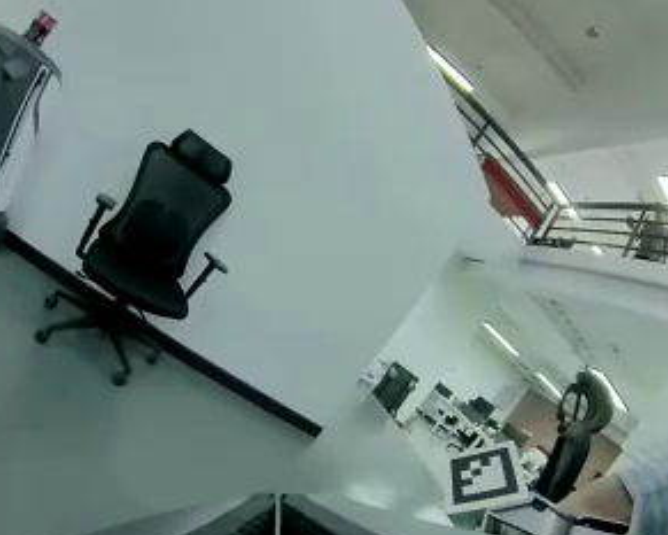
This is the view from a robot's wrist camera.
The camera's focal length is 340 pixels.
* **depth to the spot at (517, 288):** 4297 mm.
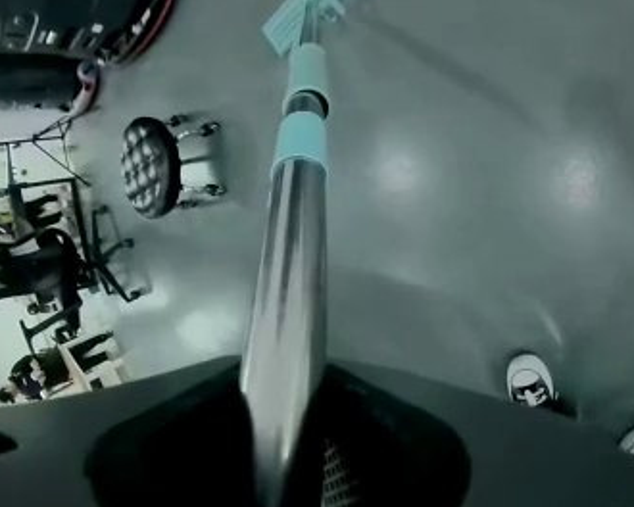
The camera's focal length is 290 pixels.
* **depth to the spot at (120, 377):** 2620 mm.
